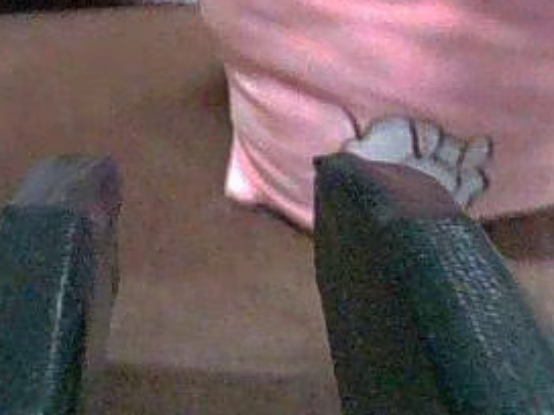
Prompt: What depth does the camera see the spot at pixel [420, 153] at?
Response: ~39.4 centimetres

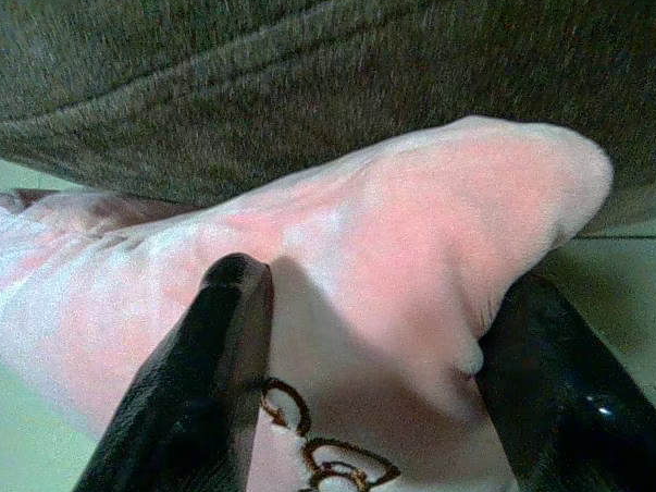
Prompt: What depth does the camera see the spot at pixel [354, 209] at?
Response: ~9.5 centimetres

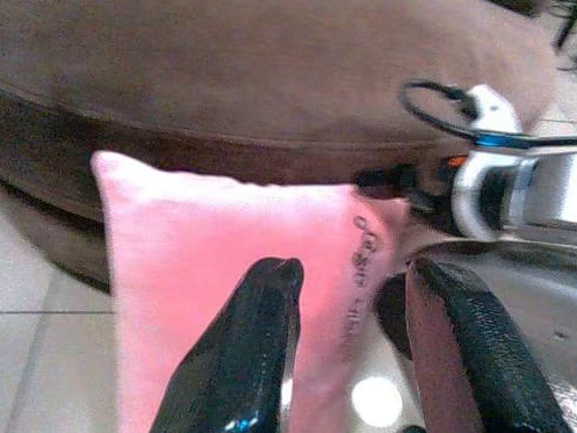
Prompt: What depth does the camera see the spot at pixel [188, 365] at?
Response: ~6.9 centimetres

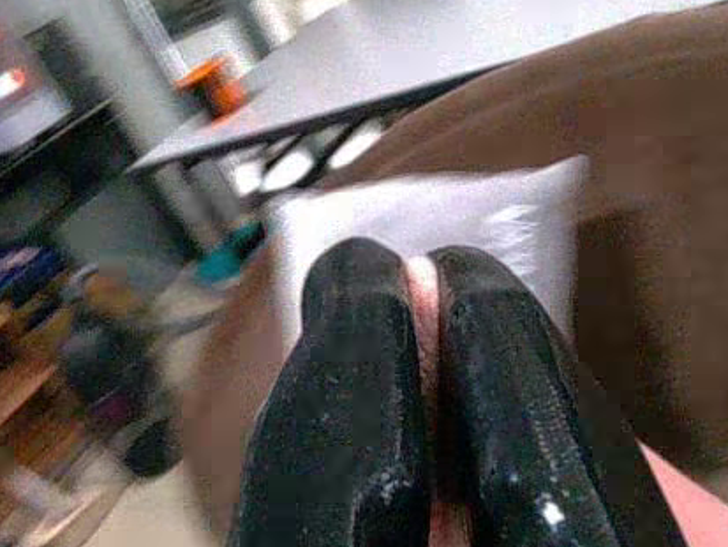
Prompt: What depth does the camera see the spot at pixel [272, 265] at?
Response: ~70.7 centimetres

